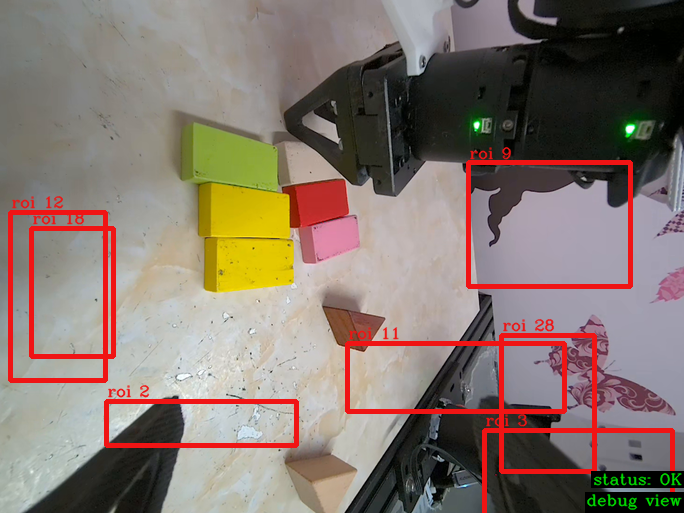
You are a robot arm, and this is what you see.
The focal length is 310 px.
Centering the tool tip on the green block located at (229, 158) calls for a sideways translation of 6 centimetres left.
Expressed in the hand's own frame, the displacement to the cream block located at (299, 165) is 2 centimetres left, 3 centimetres up and 18 centimetres forward.
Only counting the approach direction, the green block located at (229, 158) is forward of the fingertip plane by 13 centimetres.
